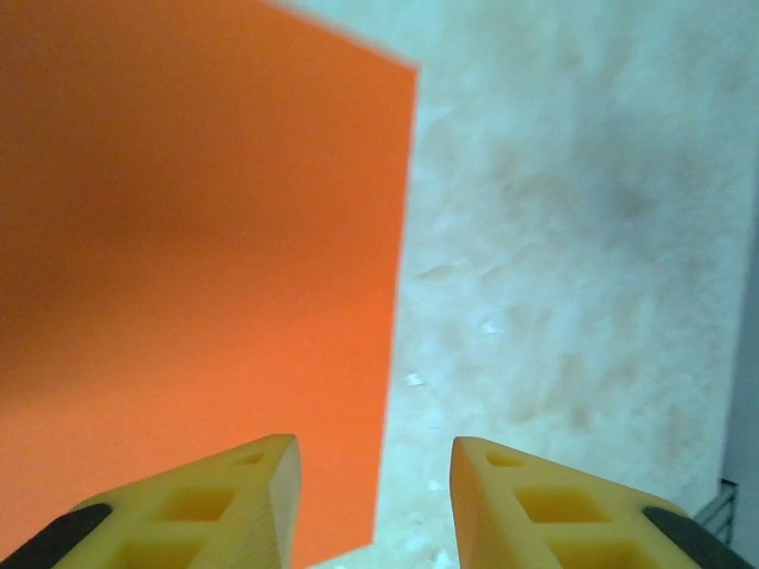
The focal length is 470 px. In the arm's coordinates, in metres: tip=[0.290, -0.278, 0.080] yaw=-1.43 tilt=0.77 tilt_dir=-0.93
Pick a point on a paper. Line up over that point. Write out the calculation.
Paper: pixel (203, 262)
Going straight down, the gripper lands at: (229, 375)
Error right in the image: about -0.007 m
Error up in the image: about 0.036 m
Image right, in the arm's axes = (cos(yaw), sin(yaw)) = (cos(-1.43), sin(-1.43)) = (0.140, -0.990)
Image up, in the arm's axes = (-sin(yaw), cos(yaw)) = (0.990, 0.140)
Move = error right * image right + error up * image up = -0.007 * (0.140, -0.990) + 0.036 * (0.990, 0.140) = (0.035, 0.012) m
Goal = tip + move = (0.290, -0.278) + (0.035, 0.012) = (0.325, -0.266) m
Length of the move = sqrt(0.035^2 + 0.012^2) = 0.037 m
Lined up before the move (within 0.02 m)? 0.037 >= 0.02, so no
